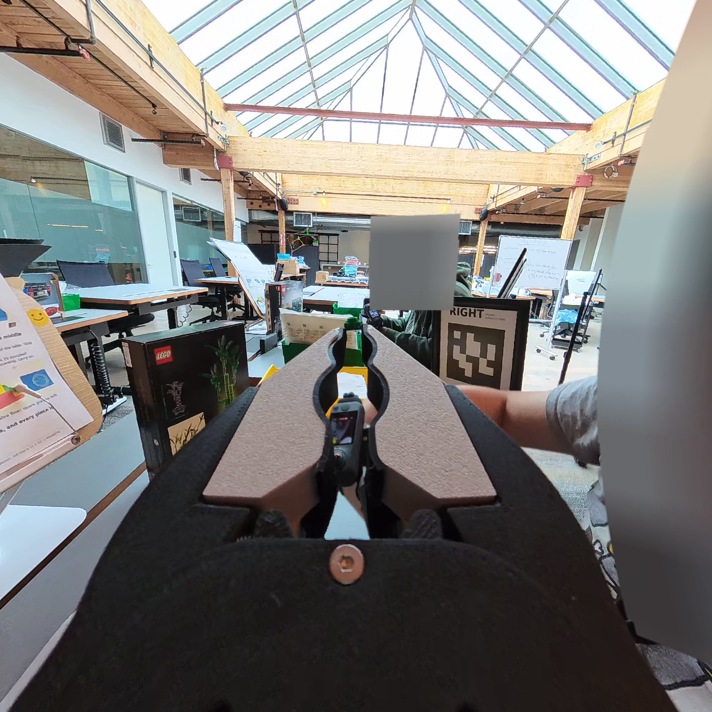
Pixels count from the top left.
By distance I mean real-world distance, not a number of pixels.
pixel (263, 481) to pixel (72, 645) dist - 3.5 cm
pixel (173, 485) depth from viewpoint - 6.7 cm
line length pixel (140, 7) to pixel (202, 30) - 119.5 cm
